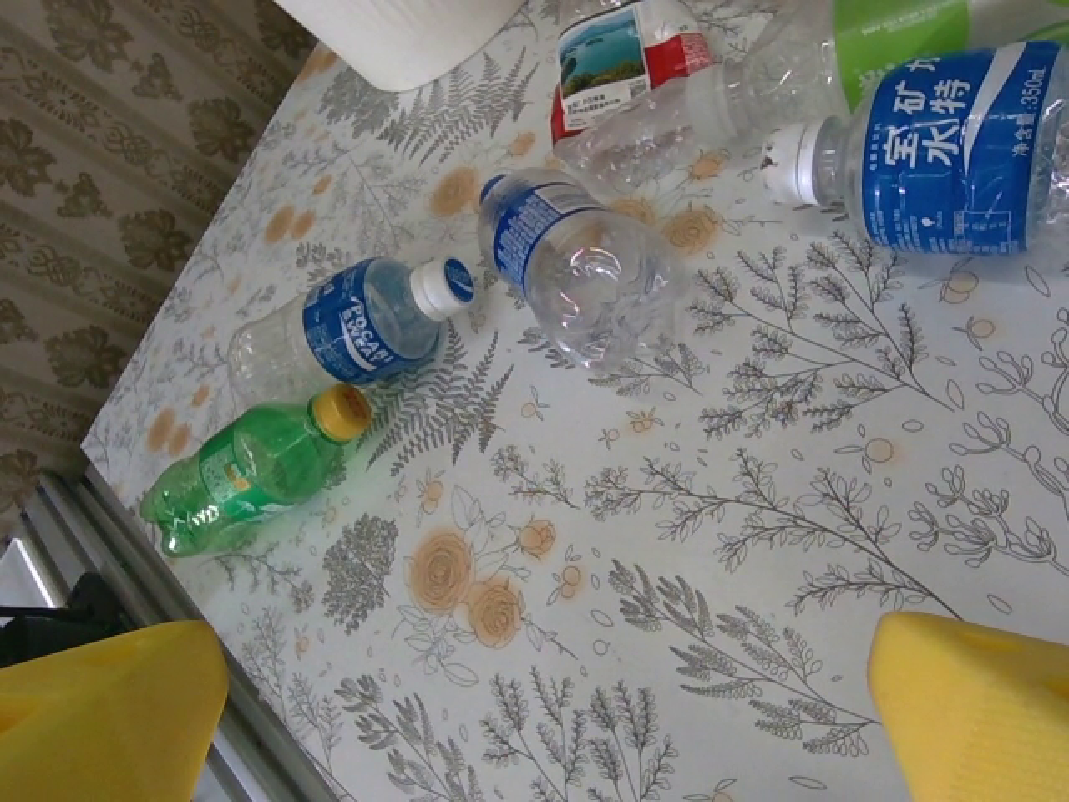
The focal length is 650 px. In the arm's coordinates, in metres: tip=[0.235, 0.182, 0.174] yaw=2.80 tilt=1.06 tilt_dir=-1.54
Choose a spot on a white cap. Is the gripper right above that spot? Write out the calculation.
White cap: pixel (443, 288)
Where the gripper would land: (815, 708)
Error right in the image ≈ -0.133 m
Error up in the image ≈ 0.201 m
Image right, in the arm's axes = (cos(yaw), sin(yaw)) = (cos(2.80), sin(2.80)) = (-0.942, 0.335)
Image up, in the arm's axes = (-sin(yaw), cos(yaw)) = (-0.335, -0.942)
Move = error right × image right + error up × image up = -0.133 × (-0.942, 0.335) + 0.201 × (-0.335, -0.942) = (0.058, -0.234) m
New position = tip + move = (0.235, 0.182) + (0.058, -0.234) = (0.293, -0.052) m
Distance to move = √(0.058² + (-0.234)²) = 0.241 m
Lined up (within 0.02 m)? 0.241 ≥ 0.02, so no
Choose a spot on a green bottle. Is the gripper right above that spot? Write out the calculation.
Green bottle: pixel (276, 455)
Where the gripper would land: (815, 708)
Error right in the image ≈ -0.248 m
Error up in the image ≈ 0.137 m
Image right, in the arm's axes = (cos(yaw), sin(yaw)) = (cos(2.80), sin(2.80)) = (-0.942, 0.335)
Image up, in the arm's axes = (-sin(yaw), cos(yaw)) = (-0.335, -0.942)
Move = error right × image right + error up × image up = -0.248 × (-0.942, 0.335) + 0.137 × (-0.335, -0.942) = (0.188, -0.212) m
New position = tip + move = (0.235, 0.182) + (0.188, -0.212) = (0.423, -0.030) m
Distance to move = √(0.188² + (-0.212)²) = 0.283 m
Lined up (within 0.02 m)? 0.283 ≥ 0.02, so no
